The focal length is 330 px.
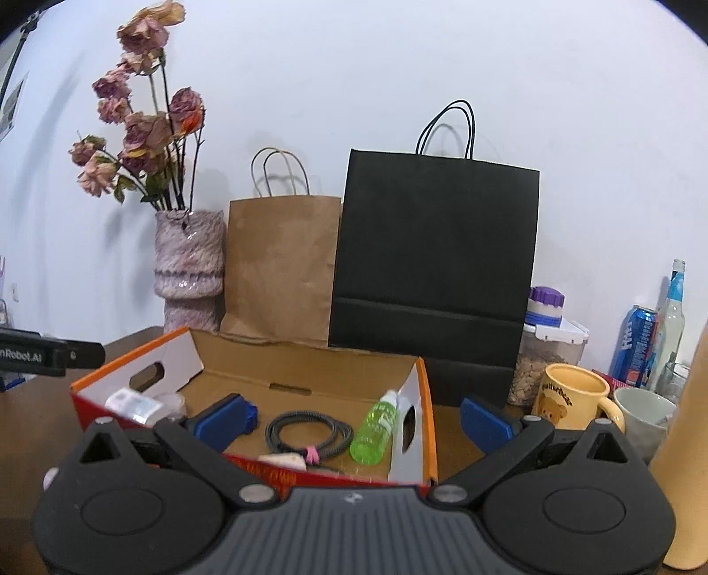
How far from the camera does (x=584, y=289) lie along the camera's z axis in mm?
459

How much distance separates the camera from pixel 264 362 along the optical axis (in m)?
0.429

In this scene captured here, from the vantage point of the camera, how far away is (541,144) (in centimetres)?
41.7

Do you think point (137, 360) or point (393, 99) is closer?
point (137, 360)

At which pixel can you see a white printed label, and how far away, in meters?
(133, 405), 0.230 meters

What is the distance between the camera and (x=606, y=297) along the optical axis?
45.1 cm

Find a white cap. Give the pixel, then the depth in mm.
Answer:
(391, 397), 385 mm

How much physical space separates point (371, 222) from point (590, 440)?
375 mm

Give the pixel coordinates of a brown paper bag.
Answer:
(281, 266)

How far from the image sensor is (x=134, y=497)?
0.046 m

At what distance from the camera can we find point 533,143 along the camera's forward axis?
42.0 cm

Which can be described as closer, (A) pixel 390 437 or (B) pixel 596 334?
(A) pixel 390 437

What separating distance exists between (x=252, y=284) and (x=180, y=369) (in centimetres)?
18.3

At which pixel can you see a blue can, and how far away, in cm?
(637, 350), 40.3 cm

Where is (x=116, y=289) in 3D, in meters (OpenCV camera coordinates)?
(-0.613, -0.077, 0.678)

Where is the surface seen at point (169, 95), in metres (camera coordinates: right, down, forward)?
(-0.418, -0.504, 0.520)

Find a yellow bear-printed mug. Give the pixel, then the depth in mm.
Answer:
(571,396), 313 mm

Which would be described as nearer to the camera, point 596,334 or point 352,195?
point 352,195

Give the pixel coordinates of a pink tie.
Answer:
(313, 455)

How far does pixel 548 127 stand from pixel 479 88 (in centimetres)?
13.2

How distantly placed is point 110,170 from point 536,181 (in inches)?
24.93

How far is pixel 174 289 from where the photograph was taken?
18.67 inches

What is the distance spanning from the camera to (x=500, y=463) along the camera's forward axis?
0.214 ft
